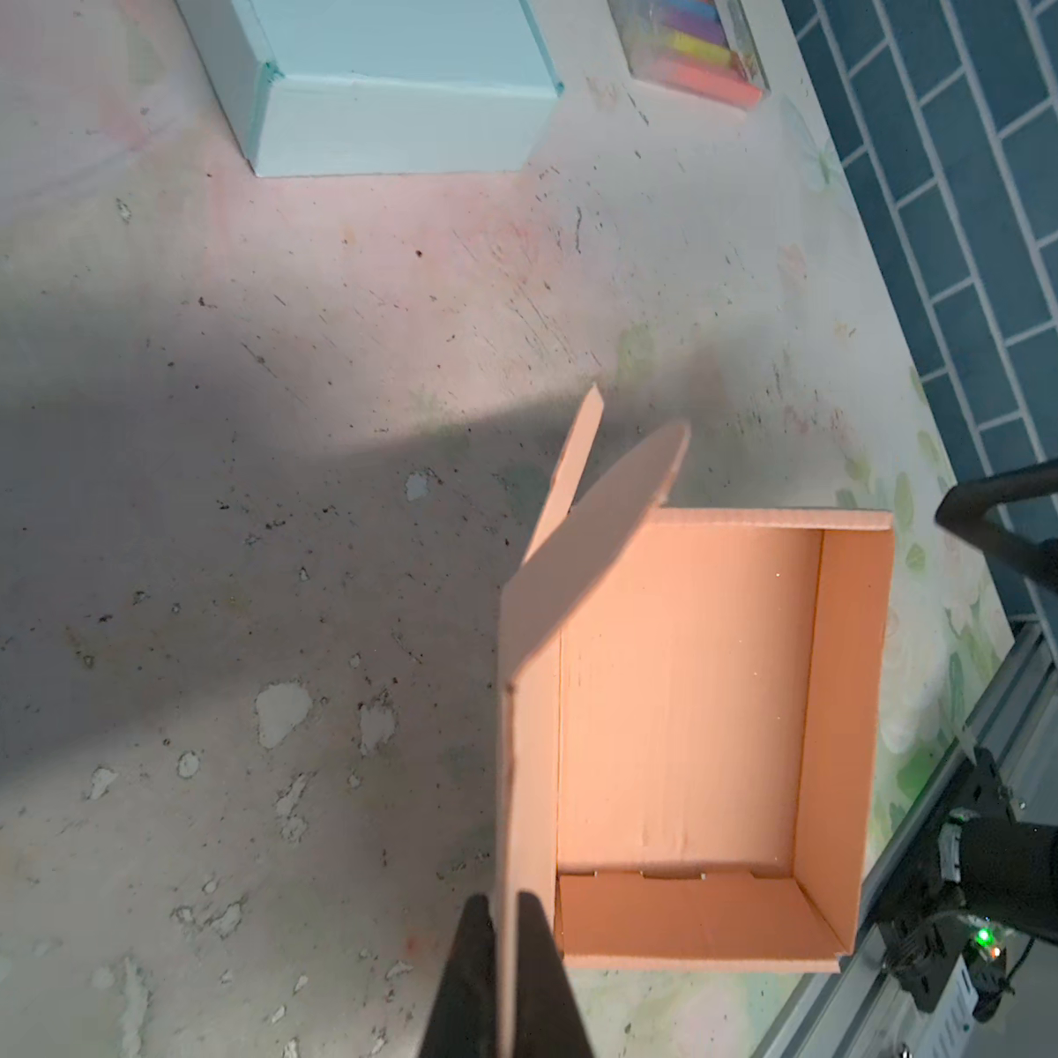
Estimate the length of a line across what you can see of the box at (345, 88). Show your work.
Actual size ≈ 15.7 cm
Opposite edges: (214, 88), (562, 88)
Apparent size = 562 − 214 = 348 px
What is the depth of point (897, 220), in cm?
58.9
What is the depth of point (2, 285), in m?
0.19
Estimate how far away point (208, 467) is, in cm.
21.3
